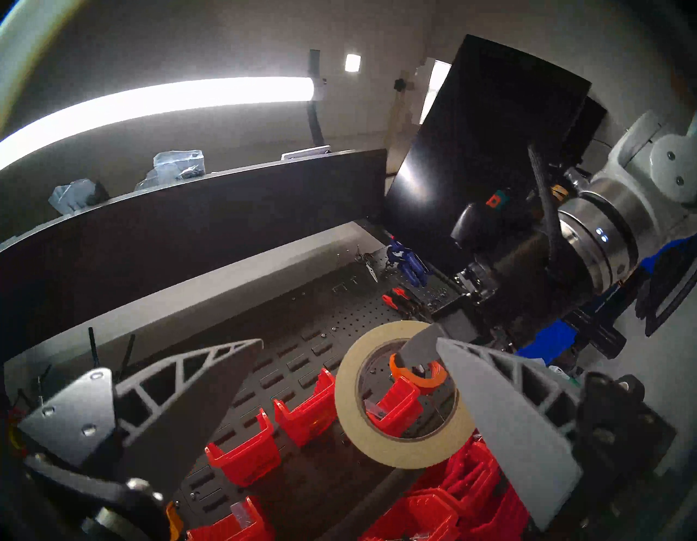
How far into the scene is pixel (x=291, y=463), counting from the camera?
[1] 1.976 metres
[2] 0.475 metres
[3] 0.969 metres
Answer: 2
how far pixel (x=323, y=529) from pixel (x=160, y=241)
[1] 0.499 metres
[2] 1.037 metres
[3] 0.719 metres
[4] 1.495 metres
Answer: 3
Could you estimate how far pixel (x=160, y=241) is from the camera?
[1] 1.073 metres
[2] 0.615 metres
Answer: 2
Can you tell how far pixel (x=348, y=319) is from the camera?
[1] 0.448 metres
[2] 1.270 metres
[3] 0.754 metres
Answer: 3
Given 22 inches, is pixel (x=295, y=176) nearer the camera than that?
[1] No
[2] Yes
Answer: 1
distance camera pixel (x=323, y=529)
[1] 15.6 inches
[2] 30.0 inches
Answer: 1
